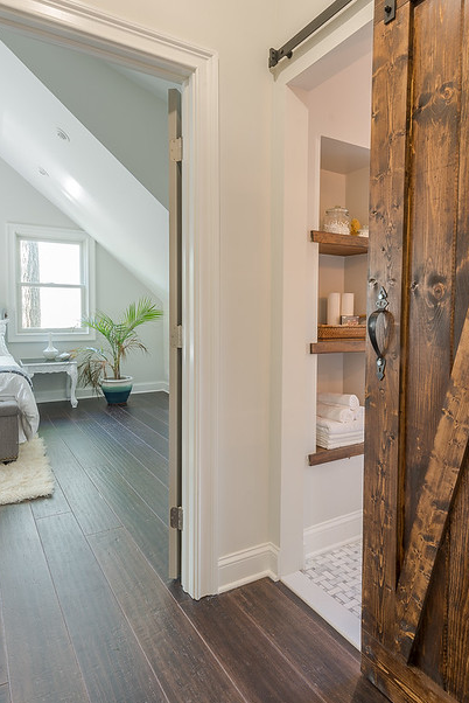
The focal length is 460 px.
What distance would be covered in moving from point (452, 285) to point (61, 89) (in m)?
3.38

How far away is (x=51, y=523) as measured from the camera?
260 centimetres

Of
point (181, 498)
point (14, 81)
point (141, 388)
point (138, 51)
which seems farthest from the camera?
point (141, 388)

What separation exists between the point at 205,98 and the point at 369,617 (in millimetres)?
1892

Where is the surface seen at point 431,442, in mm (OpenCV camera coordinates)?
(532, 242, 1210)

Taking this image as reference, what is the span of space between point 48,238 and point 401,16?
5710mm

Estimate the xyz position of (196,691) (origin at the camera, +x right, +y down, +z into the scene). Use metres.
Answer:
(-0.11, 1.02, 1.42)

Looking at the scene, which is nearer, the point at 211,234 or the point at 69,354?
the point at 211,234

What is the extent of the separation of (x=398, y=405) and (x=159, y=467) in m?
2.46

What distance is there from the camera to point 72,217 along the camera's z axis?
6141 mm

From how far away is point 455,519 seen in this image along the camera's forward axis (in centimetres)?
114

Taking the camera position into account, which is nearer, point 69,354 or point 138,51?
point 138,51

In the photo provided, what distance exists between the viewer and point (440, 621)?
46.8 inches

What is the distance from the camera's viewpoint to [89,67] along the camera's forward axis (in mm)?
3398

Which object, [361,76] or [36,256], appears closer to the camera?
[361,76]

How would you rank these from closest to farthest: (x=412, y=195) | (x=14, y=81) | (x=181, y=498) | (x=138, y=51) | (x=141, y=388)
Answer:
(x=412, y=195), (x=138, y=51), (x=181, y=498), (x=14, y=81), (x=141, y=388)

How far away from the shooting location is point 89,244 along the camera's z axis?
6.32m

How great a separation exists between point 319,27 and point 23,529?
2674mm

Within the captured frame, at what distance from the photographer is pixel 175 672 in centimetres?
151

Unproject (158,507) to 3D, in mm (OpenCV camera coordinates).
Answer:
(-432, 904, 2774)

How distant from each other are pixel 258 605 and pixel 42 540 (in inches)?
47.2

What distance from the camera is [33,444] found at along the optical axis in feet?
13.5

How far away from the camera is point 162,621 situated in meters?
1.76
